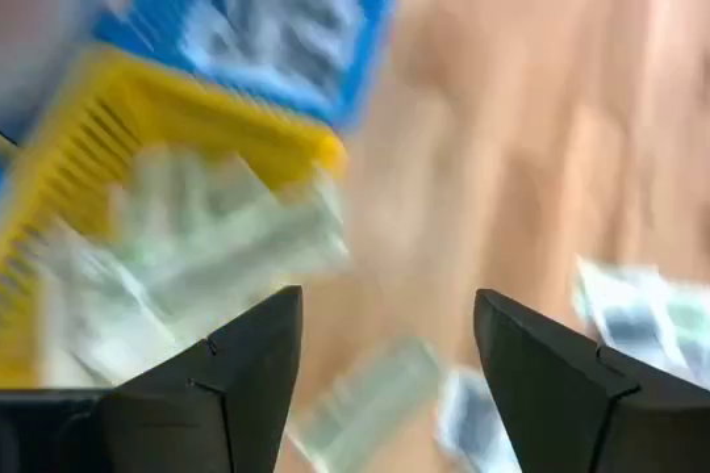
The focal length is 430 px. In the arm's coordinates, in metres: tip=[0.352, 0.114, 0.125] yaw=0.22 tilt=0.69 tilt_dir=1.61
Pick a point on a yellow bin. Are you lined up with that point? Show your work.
Yellow bin: at (24, 284)
Going straight down, the gripper lands at: (343, 350)
Offset right in the image ≈ -0.139 m
Offset up in the image ≈ 0.022 m
Image right, in the arm's axes = (cos(yaw), sin(yaw)) = (cos(0.22), sin(0.22)) = (0.976, 0.218)
Image up, in the arm's axes = (-sin(yaw), cos(yaw)) = (-0.218, 0.976)
Move = offset right × image right + offset up × image up = -0.139 × (0.976, 0.218) + 0.022 × (-0.218, 0.976) = (-0.140, -0.009) m
Target = tip + move = (0.352, 0.114) + (-0.140, -0.009) = (0.212, 0.105) m
Length of the move = √((-0.140)² + (-0.009)²) = 0.140 m
Lined up (within 0.02 m)? 0.140 ≥ 0.02, so no
